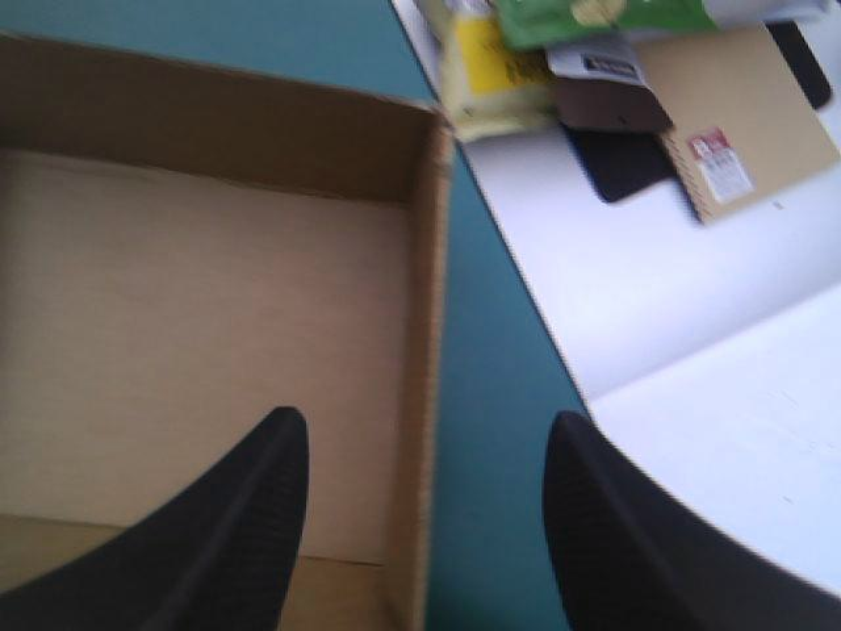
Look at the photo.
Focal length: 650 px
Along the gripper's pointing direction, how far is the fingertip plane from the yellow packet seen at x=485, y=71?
34.9 centimetres ahead.
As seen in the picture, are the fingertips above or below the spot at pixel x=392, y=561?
In the picture, the fingertips are above the spot at pixel x=392, y=561.
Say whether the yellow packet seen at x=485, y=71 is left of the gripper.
no
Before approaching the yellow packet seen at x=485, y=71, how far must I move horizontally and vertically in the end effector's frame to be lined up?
Move the gripper 4.2 centimetres right and 5.3 centimetres up.
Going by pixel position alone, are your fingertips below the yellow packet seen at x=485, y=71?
Yes.
